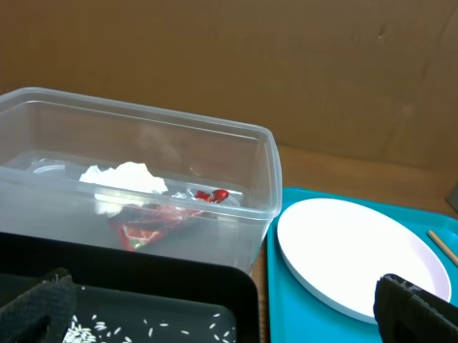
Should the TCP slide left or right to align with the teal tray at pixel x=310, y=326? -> Right.
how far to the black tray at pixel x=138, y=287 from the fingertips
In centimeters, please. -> 20.6cm.
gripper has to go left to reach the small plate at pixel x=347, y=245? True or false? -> False.
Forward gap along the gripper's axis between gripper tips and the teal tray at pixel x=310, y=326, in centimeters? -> 12.1cm.
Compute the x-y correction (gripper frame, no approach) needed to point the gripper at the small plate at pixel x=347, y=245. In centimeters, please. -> Right 14.4cm, then down 16.9cm.
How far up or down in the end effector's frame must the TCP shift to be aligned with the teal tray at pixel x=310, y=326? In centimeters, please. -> Down 17.1cm.
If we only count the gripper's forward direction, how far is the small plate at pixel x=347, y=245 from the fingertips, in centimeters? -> 23.0cm.
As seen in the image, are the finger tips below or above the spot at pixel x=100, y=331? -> Above.
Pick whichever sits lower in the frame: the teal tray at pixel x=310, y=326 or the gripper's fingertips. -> The teal tray at pixel x=310, y=326.
